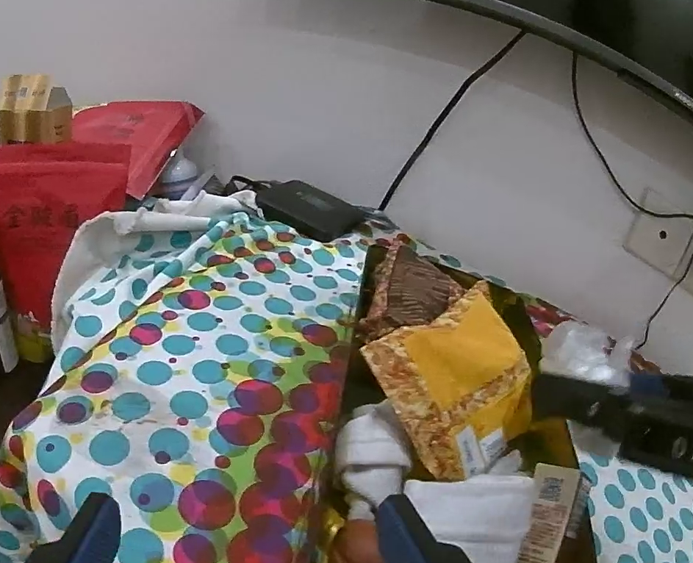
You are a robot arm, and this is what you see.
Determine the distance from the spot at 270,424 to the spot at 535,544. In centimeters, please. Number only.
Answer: 17.6
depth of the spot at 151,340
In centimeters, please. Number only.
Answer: 30.7
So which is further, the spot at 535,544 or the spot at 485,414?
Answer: spot at 485,414
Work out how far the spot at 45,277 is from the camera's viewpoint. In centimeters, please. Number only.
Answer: 38.7
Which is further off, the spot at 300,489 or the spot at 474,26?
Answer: spot at 474,26
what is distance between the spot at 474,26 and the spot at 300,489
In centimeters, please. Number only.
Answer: 51.6
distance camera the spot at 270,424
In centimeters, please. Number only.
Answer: 27.0
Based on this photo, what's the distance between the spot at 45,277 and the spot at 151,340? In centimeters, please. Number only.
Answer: 18.7
